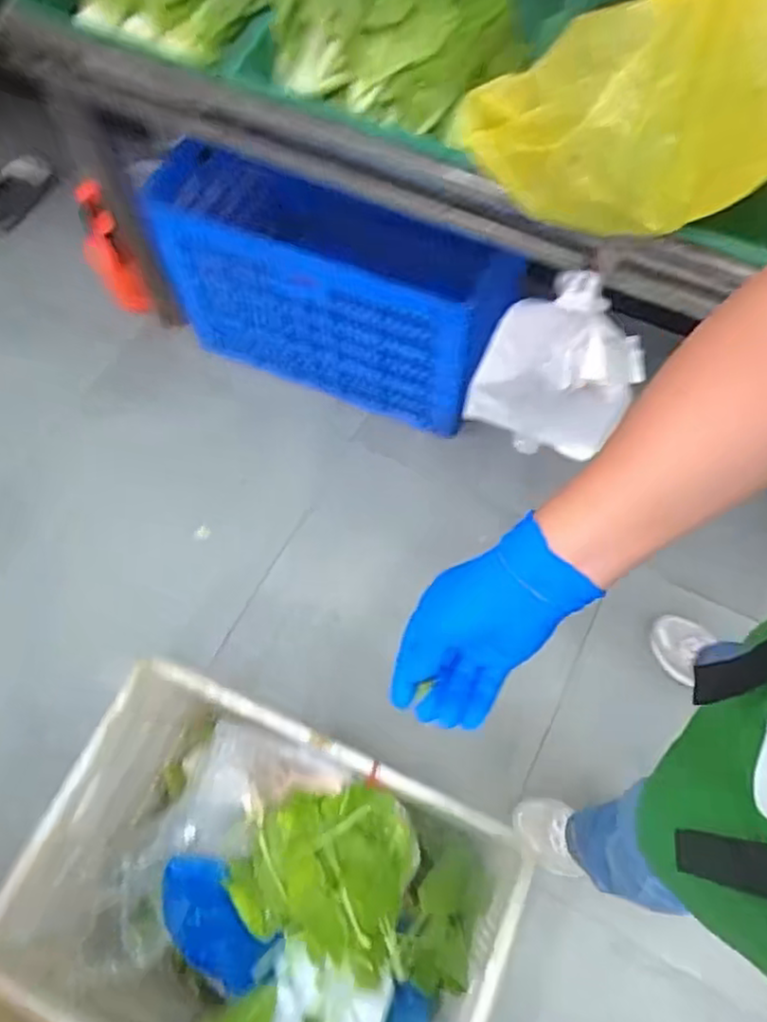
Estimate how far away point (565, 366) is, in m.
0.839
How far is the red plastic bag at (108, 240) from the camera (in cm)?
143.0
